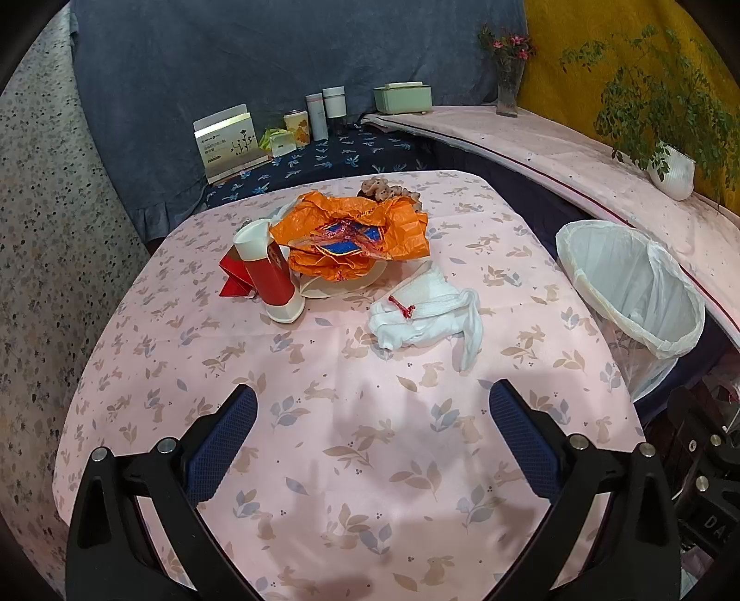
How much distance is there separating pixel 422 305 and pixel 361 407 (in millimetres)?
101

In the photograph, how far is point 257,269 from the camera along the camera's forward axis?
241mm

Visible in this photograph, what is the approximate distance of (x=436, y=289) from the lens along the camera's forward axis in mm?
270

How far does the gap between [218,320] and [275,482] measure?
0.20 m

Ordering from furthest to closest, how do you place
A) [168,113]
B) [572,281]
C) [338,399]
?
[168,113], [572,281], [338,399]

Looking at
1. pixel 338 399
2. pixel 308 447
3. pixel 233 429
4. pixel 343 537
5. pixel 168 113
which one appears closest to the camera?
pixel 233 429

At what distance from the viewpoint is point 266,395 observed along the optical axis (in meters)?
0.23

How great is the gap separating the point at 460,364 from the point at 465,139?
60.8cm

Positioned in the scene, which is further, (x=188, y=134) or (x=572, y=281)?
(x=188, y=134)

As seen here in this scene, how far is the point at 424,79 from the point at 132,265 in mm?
1292

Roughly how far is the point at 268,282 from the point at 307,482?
0.568ft

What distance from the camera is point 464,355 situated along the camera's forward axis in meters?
0.23

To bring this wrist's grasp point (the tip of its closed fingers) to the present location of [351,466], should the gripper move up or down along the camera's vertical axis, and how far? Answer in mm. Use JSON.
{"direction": "down", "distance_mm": 83}

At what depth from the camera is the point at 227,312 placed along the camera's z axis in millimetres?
301

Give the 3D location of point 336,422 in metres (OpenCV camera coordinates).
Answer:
(-0.026, 0.094, 0.202)

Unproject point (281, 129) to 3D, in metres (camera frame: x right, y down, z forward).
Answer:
(-0.322, -0.612, 0.855)

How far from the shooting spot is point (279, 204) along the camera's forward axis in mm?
483

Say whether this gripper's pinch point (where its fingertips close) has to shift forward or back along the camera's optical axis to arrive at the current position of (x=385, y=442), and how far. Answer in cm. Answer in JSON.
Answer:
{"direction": "forward", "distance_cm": 5.7}

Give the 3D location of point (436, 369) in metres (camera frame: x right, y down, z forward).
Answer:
(0.054, 0.058, 0.227)

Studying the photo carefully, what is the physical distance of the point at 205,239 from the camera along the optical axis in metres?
0.45

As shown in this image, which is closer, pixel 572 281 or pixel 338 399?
pixel 338 399

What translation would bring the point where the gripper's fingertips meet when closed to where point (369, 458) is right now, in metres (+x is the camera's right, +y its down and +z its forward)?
(-0.001, 0.078, 0.049)

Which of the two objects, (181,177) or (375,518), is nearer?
(375,518)

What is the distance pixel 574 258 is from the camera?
0.915ft

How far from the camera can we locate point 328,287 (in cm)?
29.6

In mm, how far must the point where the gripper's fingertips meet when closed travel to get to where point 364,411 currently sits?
92

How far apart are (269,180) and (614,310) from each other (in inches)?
30.86
